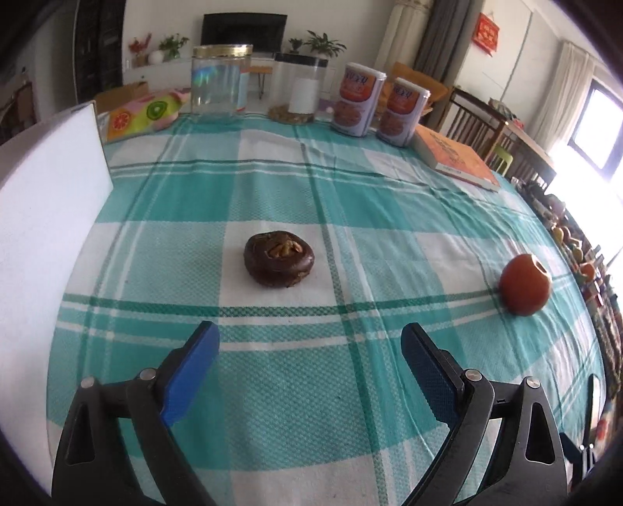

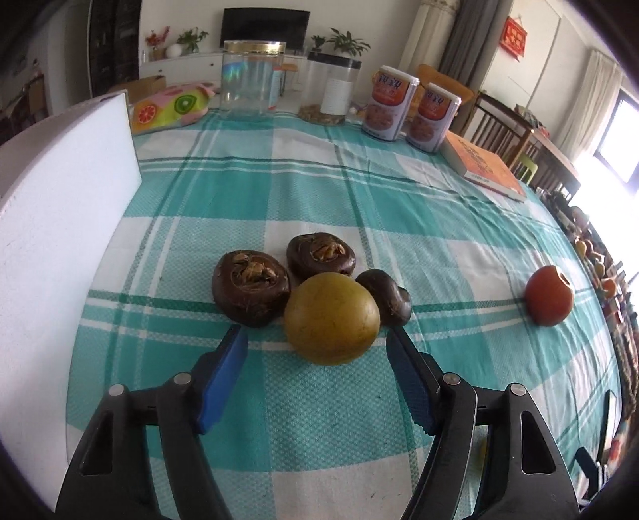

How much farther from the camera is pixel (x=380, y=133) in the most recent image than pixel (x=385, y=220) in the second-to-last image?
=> 11.3 centimeters
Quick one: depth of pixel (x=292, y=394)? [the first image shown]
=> 11.6 centimeters
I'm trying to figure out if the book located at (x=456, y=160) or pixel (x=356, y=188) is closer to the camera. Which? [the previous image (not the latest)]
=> pixel (x=356, y=188)
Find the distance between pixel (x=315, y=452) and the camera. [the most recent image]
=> 10.2 centimeters
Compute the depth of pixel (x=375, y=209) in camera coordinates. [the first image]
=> 23.1 centimeters
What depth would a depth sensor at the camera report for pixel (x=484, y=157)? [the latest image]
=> 38.3 centimeters
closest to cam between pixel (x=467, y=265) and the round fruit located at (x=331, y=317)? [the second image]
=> the round fruit located at (x=331, y=317)
